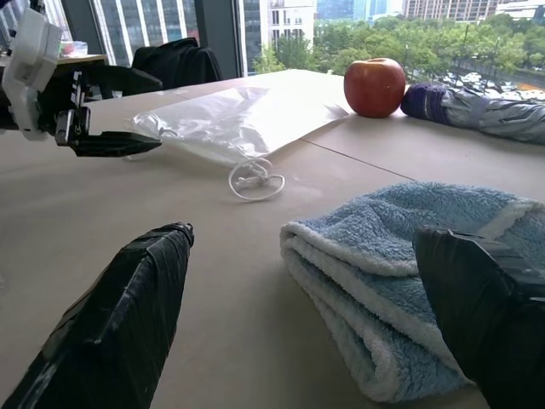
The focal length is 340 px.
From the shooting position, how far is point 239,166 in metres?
0.335

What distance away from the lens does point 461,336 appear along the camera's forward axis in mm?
74

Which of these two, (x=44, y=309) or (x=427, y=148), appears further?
(x=427, y=148)

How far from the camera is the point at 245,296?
188 millimetres

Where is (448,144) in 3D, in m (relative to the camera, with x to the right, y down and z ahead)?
(0.203, -0.071, 0.378)

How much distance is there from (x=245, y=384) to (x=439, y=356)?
78 mm

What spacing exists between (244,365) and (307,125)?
0.347m

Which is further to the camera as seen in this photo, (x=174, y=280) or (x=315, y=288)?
(x=315, y=288)

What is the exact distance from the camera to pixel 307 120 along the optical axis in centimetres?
45.7

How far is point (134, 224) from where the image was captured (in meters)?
0.261

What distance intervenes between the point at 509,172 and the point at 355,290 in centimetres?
24.6

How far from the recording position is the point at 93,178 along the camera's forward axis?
0.334m

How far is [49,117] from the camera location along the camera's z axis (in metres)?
0.308

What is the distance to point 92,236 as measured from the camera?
0.817 ft

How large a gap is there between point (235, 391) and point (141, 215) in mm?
174

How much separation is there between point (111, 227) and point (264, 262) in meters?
0.128

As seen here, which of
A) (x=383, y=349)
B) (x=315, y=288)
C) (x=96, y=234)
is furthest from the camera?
(x=96, y=234)

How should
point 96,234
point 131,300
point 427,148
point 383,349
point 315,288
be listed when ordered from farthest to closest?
point 427,148 > point 96,234 > point 315,288 > point 383,349 > point 131,300

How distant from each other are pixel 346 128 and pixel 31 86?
0.344m

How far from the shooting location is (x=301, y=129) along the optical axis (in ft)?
1.394

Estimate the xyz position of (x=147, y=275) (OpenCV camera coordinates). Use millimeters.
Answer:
(-25, 14, 69)

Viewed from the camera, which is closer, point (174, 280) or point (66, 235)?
point (174, 280)

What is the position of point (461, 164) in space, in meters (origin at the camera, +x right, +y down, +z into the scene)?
(0.189, -0.041, 0.327)
